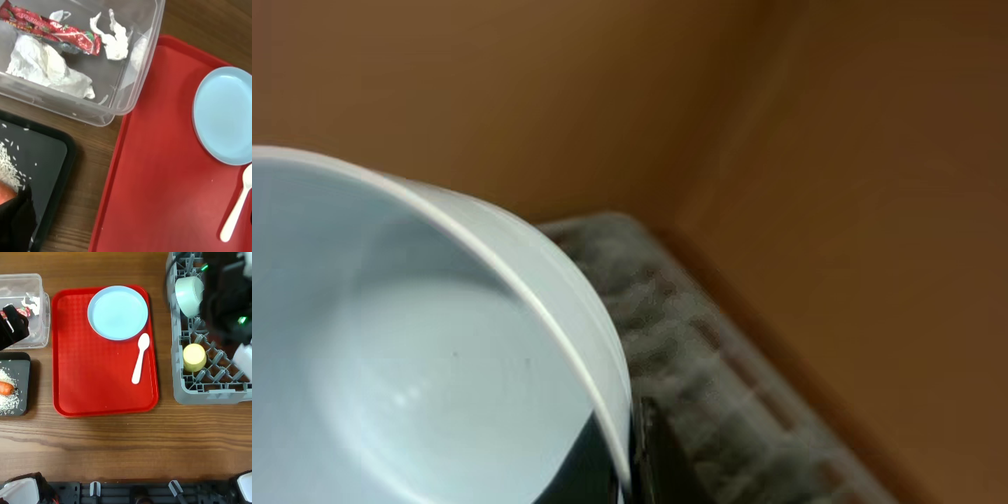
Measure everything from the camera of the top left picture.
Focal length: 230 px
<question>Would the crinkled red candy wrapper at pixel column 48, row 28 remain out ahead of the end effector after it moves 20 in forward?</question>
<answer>No.</answer>
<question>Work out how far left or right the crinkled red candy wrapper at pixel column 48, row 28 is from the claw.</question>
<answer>Left: 0.128 m.</answer>
